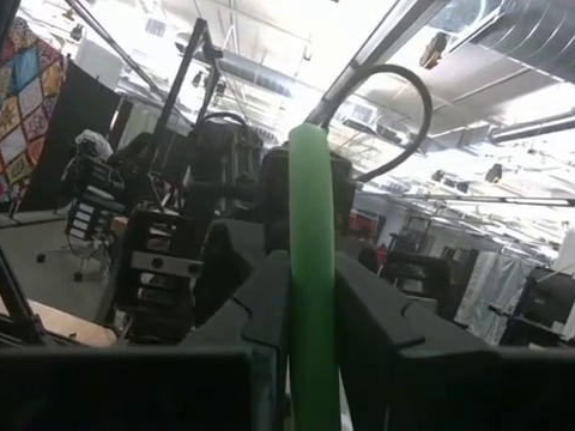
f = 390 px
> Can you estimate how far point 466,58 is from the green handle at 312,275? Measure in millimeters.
3866 mm.
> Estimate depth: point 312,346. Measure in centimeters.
8.7 cm.
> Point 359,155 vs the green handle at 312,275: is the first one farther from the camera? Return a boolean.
True
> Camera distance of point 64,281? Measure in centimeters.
297.6 cm.
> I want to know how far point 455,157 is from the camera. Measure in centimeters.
475.5 cm.
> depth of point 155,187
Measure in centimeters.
203.1 cm.
